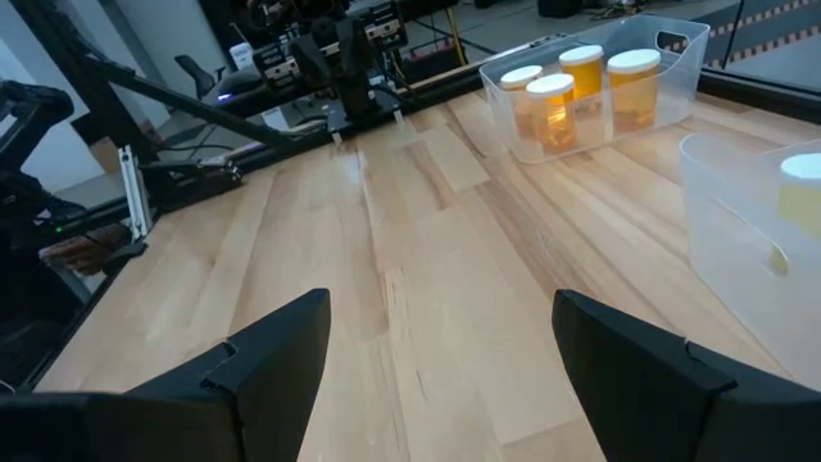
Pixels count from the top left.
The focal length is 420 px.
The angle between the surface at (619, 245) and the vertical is 90 deg.
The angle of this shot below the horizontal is 33 deg.
